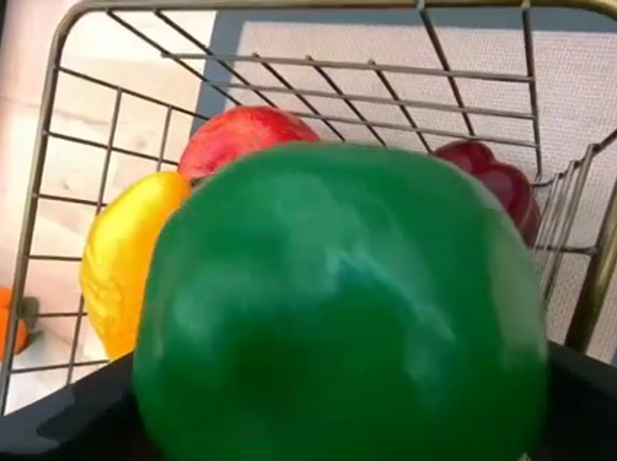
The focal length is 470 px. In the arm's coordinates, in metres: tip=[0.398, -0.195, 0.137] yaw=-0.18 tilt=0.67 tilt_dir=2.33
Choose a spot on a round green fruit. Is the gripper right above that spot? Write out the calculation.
Round green fruit: pixel (338, 326)
Where the gripper would land: (476, 306)
Error right in the image ≈ 0.021 m, after correcting for the viewing angle (in raw pixels, the point is left of the landing spot)
Error up in the image ≈ 0.010 m, after correcting for the viewing angle (in raw pixels, the point is below the landing spot)
Image right, in the arm's axes = (cos(yaw), sin(yaw)) = (cos(-0.18), sin(-0.18)) = (0.984, -0.179)
Image up, in the arm's axes = (-sin(yaw), cos(yaw)) = (0.179, 0.984)
Move = error right × image right + error up × image up = 0.021 × (0.984, -0.179) + 0.010 × (0.179, 0.984) = (0.022, 0.006) m
New position = tip + move = (0.398, -0.195) + (0.022, 0.006) = (0.420, -0.189) m
Length of the move = √(0.022² + 0.006²) = 0.023 m
Lined up (within 0.02 m)? 0.023 ≥ 0.02, so no
